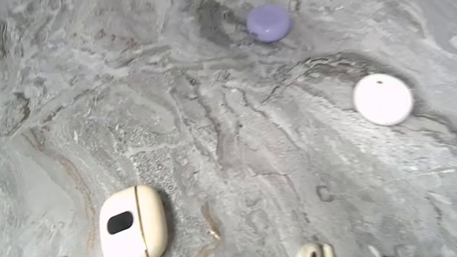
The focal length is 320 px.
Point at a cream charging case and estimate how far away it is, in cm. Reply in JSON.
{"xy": [134, 224], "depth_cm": 21.8}
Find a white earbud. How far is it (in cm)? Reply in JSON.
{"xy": [310, 252], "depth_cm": 21.2}
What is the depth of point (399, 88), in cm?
28.2
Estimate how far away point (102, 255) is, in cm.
22.9
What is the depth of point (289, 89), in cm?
31.5
